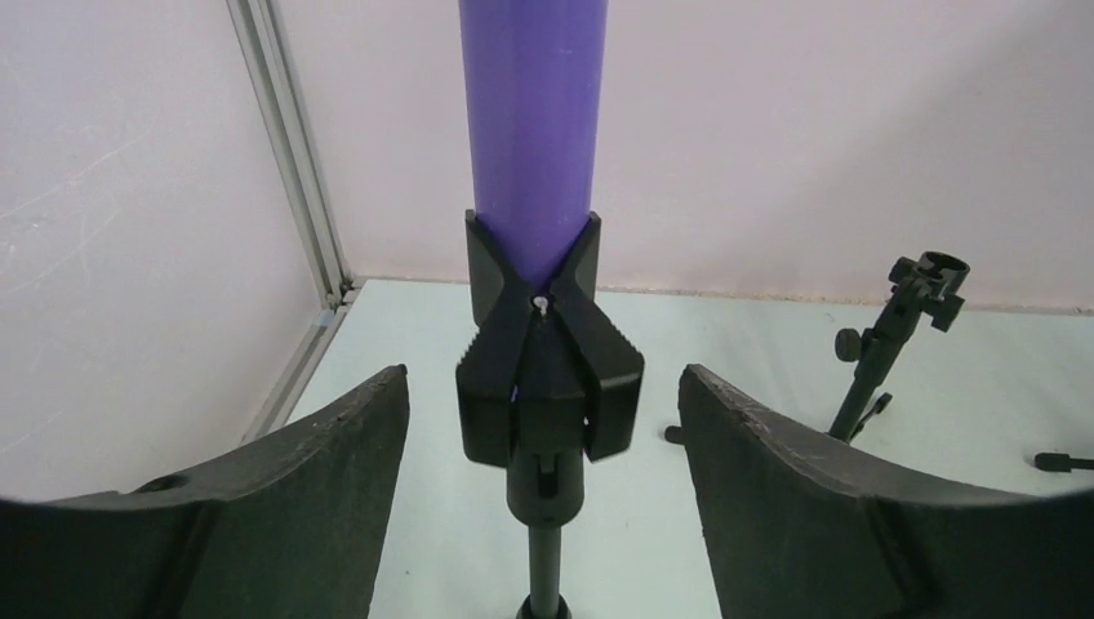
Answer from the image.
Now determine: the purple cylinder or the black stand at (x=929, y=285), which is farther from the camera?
the black stand
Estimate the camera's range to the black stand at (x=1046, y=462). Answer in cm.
45.1 centimetres
